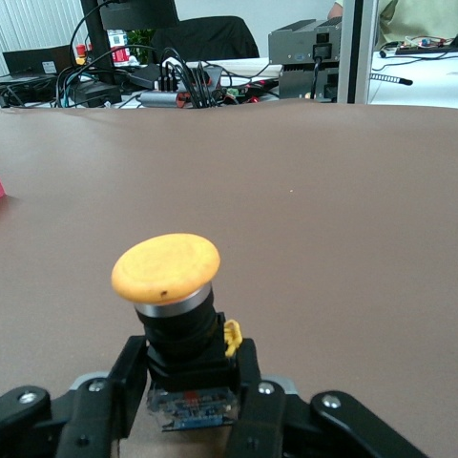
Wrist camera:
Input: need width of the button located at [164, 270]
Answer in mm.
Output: 38 mm
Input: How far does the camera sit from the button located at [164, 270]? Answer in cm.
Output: 12.4 cm
